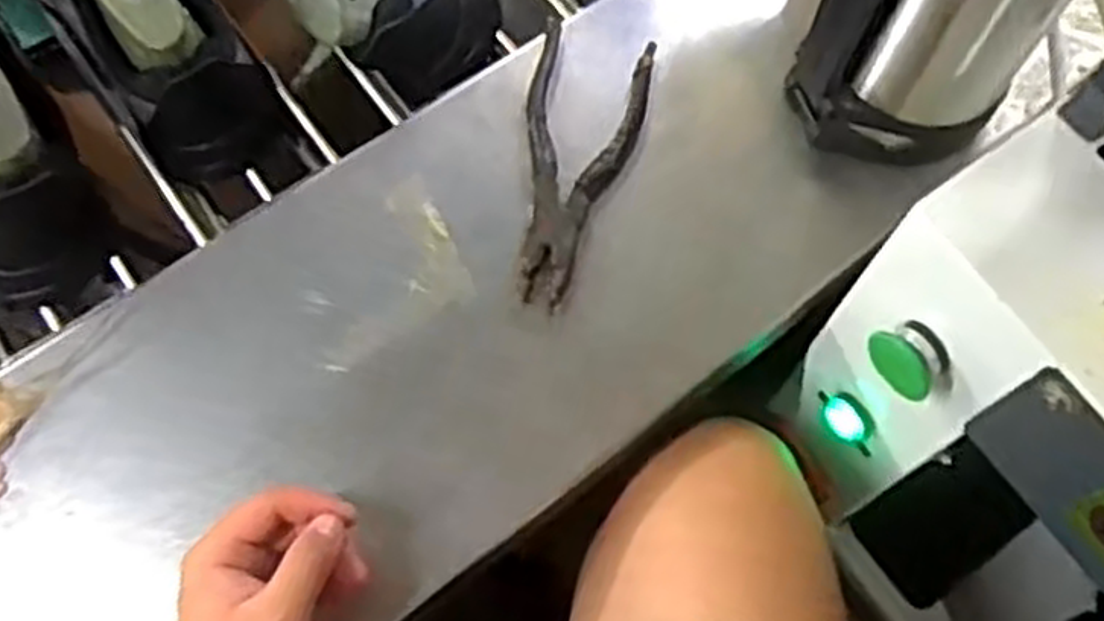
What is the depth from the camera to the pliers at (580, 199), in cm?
67.8
